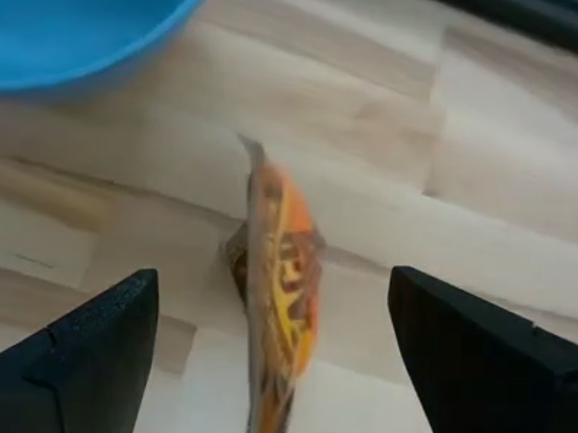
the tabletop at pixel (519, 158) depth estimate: 24.7 centimetres
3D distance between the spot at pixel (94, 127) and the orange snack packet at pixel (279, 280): 12.4 centimetres
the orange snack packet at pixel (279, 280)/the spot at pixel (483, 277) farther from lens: the spot at pixel (483, 277)
